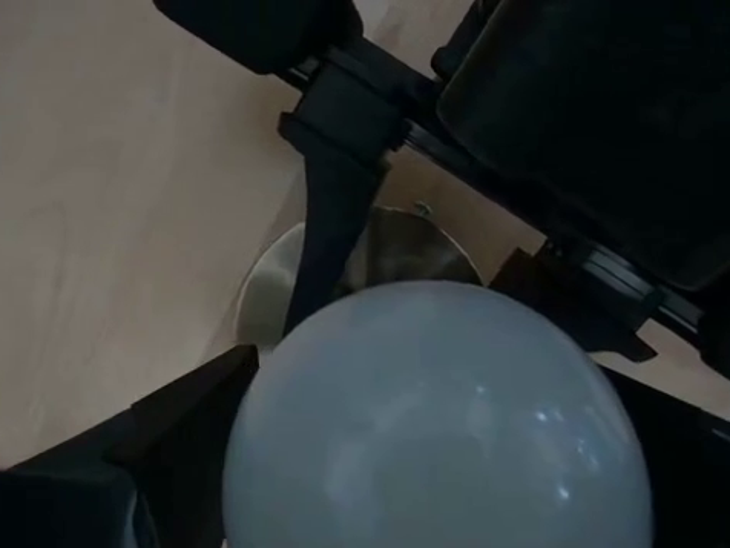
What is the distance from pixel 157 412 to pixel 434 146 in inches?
3.90

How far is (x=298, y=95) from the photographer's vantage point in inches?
7.83

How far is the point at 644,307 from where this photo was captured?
0.440 ft

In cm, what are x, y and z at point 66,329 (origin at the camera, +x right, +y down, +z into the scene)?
(-11.7, 2.2, 19.0)

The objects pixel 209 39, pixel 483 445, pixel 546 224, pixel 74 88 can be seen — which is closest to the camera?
pixel 483 445

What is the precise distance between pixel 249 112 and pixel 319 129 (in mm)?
86

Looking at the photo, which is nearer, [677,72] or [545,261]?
[677,72]

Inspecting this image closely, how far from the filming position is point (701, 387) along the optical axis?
0.22 m

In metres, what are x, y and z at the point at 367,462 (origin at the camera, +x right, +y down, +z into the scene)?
(0.000, 0.024, 0.063)

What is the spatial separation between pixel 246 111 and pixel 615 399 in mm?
171

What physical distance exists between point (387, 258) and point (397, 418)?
141 mm

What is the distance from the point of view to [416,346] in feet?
0.22

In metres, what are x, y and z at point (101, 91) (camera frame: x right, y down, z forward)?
(-0.102, -0.071, 0.189)

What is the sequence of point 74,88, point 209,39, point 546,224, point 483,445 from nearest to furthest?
point 483,445
point 209,39
point 546,224
point 74,88

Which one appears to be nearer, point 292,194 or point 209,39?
point 209,39

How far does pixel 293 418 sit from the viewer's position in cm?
6.7

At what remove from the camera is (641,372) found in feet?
0.72

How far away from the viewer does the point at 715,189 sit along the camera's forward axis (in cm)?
6.8

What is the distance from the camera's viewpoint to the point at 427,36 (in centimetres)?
20.1

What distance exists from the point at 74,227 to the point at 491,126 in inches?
6.97

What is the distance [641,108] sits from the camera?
6.5cm
